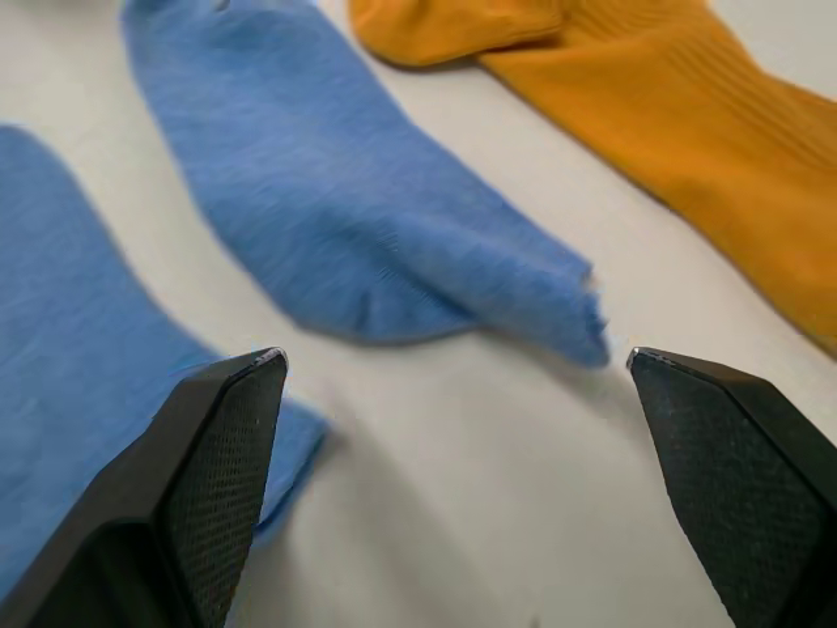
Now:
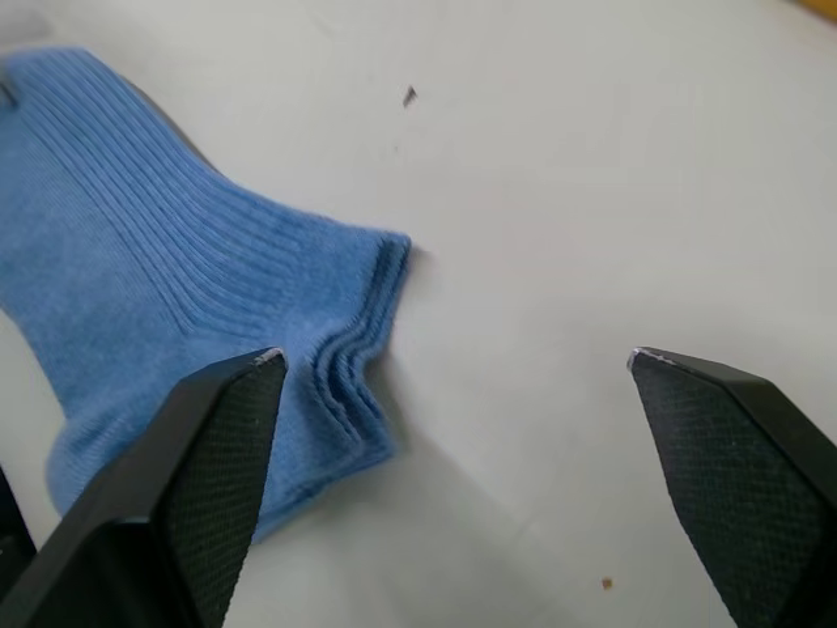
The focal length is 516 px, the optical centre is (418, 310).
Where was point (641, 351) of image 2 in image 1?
on the gripper
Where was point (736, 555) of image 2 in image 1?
on the gripper
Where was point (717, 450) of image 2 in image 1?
on the gripper
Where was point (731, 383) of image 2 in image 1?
on the gripper
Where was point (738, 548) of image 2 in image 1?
on the gripper
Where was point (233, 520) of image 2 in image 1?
on the gripper
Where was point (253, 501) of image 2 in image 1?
on the gripper
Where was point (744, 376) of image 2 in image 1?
on the gripper
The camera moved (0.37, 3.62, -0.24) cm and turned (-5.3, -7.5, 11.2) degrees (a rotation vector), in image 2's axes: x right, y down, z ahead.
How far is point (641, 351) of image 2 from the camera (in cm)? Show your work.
Match in image 1: it moves with the camera, so can't triangulate
Depth by eye ≈ 9.7 cm
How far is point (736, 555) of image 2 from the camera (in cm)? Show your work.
Match in image 1: it moves with the camera, so can't triangulate
Depth by eye ≈ 7.2 cm
